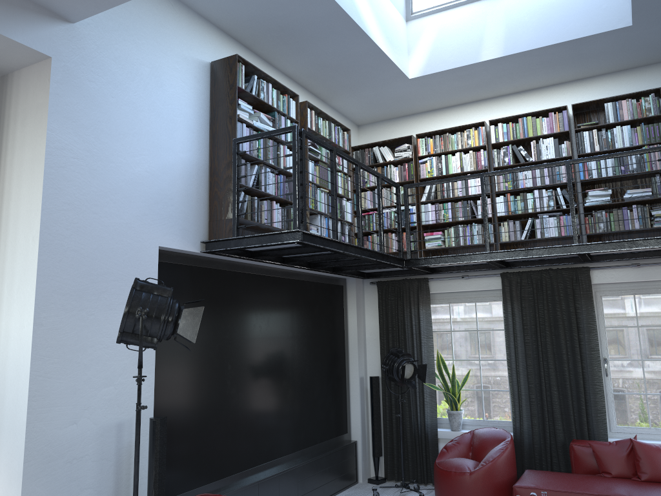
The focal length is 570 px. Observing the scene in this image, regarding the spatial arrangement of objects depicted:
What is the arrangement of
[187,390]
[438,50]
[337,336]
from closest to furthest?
[187,390] < [438,50] < [337,336]

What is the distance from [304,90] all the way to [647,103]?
12.0 feet

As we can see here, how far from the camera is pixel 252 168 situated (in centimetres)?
511

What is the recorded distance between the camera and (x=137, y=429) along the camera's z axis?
10.4ft

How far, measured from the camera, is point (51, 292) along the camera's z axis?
11.4ft

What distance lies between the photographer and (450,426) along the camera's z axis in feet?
21.7

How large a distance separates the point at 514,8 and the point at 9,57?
4.74m

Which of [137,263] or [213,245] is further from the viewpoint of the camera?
[213,245]

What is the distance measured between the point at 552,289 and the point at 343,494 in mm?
3218

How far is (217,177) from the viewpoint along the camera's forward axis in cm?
484

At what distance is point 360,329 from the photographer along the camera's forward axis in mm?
7195

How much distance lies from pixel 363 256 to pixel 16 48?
10.3ft

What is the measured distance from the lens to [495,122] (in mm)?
6731

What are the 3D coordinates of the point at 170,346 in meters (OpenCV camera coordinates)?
(-1.25, 0.94, 4.44)

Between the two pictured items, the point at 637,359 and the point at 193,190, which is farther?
the point at 637,359

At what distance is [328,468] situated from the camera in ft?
20.4

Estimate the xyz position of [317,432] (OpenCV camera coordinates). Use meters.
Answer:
(-0.14, 2.26, 6.24)

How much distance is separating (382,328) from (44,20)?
16.4 ft

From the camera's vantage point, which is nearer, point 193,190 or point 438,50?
point 193,190

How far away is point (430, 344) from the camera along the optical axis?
22.4 feet

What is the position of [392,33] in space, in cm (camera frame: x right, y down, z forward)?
(65, -203, 606)

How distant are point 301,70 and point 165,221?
2.58m

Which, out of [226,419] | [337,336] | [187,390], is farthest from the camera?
[337,336]
